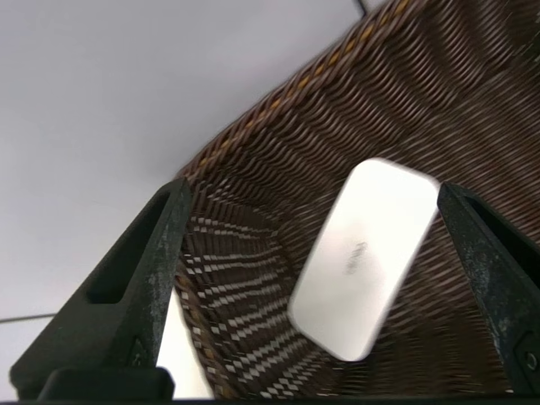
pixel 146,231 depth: 0.098 m
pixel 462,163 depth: 0.241 m
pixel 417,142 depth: 0.258 m
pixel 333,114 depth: 0.223 m
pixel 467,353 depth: 0.198 m
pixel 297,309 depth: 0.262 m
